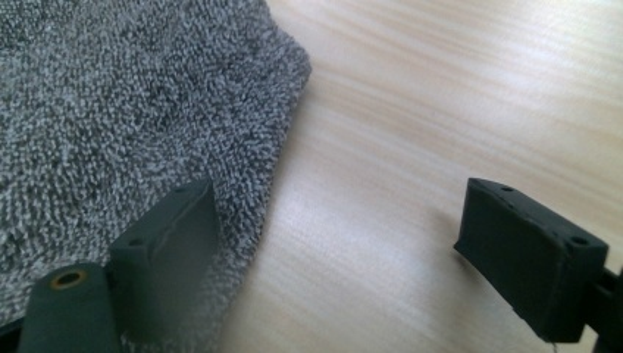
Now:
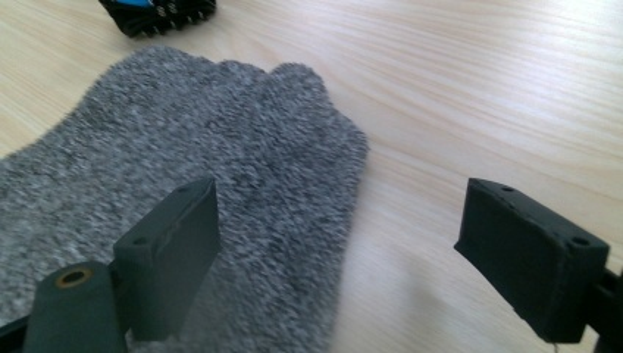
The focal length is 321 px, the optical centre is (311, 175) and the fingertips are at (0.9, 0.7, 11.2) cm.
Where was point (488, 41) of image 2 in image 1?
out of view
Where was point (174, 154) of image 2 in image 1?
[81, 62]
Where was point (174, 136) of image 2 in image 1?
[83, 44]
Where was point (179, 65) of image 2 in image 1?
out of view
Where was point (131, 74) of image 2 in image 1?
out of view
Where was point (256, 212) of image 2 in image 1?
[175, 130]
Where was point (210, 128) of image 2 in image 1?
[127, 38]
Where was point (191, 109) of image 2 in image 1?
[109, 21]
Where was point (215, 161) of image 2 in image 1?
[127, 70]
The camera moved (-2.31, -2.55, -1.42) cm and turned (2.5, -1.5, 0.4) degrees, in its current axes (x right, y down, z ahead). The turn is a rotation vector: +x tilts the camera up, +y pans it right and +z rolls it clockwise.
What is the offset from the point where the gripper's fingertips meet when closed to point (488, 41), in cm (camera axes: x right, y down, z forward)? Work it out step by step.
Match in image 1: out of view, so can't triangulate
Depth by eye ≈ 19.2 cm
Right of the camera = (x - centre x) * depth / focal length = (488 - 311) * 19.2 / 321 = 10.6 cm
Down from the camera = (y - centre y) * depth / focal length = (41 - 175) * 19.2 / 321 = -8.0 cm
From the fingertips = (right, down, depth) - fingertips = (10.6, -8.0, 19.2) - (0.9, 0.7, 11.2) = (9.7, -8.7, 8.0) cm
Would closing now pinch that exact spot? no
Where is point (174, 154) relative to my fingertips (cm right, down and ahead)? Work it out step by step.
Match in image 1: (81, 62)
Lens distortion: small
Without the rotation = (81, 62) rotated by (-2.5, 1.5, -0.4) degrees = (96, 81)
Shift in x = 96 - 174 = -78 px
Pixels from centre = 96 - 311 = -215 px
Depth = (focal length * move right - pixels from centre * move ahead) / shift = (321 * (-2.31) - (-215) * (-1.42)) / (-78) = (-741.51 - 305.3) / (-78) = -1046.81 / (-78) = 13.4 cm
Right of the camera = (x - centre x) * depth / focal length = (174 - 311) * 13.4 / 321 = -5.7 cm
Down from the camera = (y - centre y) * depth / focal length = (154 - 175) * 13.4 / 321 = -0.9 cm
From the fingertips = (right, down, depth) - fingertips = (-5.7, -0.9, 13.4) - (0.9, 0.7, 11.2) = (-6.6, -1.6, 2.2) cm
Would closing now pinch that exact spot? no
